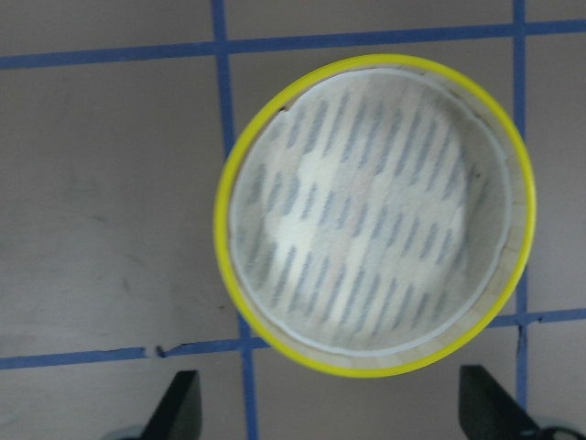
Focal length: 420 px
Prompt: What is the depth value of point (113, 182)? [cm]
Response: 33.5

Prompt: Distance from point (215, 179) to point (410, 214)? [cm]
Response: 16.2

Prompt: How far is point (339, 183) from where the picture was taken? [cm]
Response: 33.9

Prompt: How far is point (215, 179) from me, looking through this camera? [cm]
Response: 33.9

Prompt: What's the length of the vector from point (5, 54) to point (322, 247)? [cm]
Response: 28.6

